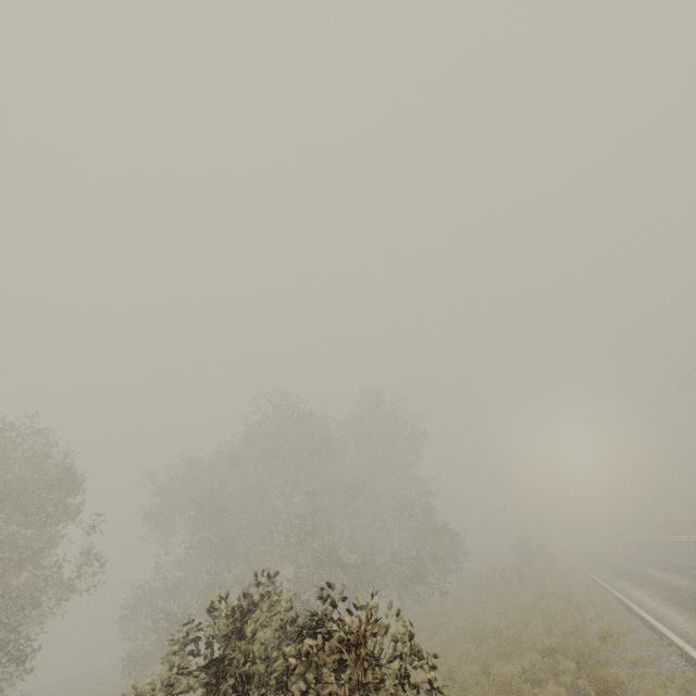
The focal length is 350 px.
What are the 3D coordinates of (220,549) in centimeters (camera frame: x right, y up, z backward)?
(-826, -1303, -2248)

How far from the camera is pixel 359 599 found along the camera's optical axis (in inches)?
198

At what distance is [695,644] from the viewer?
28.8 feet

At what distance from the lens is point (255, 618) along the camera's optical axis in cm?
563

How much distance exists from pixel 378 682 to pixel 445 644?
1292 centimetres

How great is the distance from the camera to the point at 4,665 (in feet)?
34.6

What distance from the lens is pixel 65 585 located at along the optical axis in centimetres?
1533

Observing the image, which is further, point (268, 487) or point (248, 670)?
point (268, 487)

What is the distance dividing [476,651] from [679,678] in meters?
6.91

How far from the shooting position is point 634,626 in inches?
468

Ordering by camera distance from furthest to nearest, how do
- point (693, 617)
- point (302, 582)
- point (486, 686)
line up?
point (302, 582) → point (693, 617) → point (486, 686)

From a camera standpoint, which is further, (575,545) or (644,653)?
(575,545)

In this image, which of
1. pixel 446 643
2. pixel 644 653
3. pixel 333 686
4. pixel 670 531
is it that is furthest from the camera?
pixel 670 531

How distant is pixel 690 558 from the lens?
2120 cm

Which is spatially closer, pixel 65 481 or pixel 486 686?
pixel 486 686

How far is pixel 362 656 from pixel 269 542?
891 inches

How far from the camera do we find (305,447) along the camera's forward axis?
25125 millimetres

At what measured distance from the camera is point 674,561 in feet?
69.7

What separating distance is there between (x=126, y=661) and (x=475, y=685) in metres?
24.6
